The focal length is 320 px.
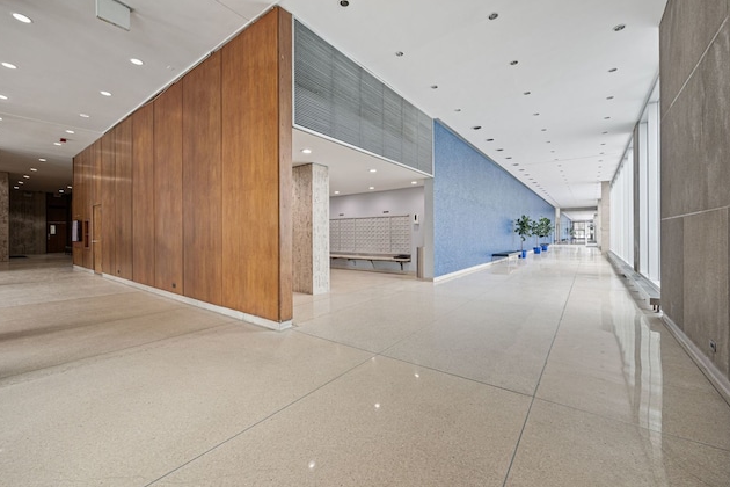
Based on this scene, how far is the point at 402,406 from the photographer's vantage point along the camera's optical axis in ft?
7.95

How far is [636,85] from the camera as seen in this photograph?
6.80 meters

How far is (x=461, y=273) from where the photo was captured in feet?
34.5

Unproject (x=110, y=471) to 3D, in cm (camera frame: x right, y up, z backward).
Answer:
(-140, -125, -177)

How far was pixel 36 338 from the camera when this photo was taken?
4.05 metres

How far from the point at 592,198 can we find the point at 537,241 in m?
6.29

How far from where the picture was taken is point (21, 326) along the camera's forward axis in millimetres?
4529

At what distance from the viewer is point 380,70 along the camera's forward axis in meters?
6.31

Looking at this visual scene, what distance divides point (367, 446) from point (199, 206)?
5.08 metres

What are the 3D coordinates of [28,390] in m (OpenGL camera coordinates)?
(-2.88, -1.25, -2.75)

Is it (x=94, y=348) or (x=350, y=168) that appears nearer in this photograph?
(x=94, y=348)

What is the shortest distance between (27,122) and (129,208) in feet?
12.3

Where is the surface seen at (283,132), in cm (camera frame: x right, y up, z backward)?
(-112, 152, -440)

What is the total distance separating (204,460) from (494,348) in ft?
9.82

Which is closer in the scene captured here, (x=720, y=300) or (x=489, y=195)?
(x=720, y=300)

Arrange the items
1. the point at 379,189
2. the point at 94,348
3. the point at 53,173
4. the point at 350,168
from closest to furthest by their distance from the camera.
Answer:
the point at 94,348 < the point at 350,168 < the point at 379,189 < the point at 53,173

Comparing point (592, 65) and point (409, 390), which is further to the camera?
point (592, 65)

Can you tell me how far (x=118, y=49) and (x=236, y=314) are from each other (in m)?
4.70

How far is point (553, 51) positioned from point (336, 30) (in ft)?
12.3

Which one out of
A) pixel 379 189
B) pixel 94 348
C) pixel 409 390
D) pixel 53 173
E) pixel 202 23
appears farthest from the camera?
pixel 53 173

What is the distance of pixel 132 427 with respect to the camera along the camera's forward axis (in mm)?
2184

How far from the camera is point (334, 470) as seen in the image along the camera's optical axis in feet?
5.79

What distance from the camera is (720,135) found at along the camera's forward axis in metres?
2.75
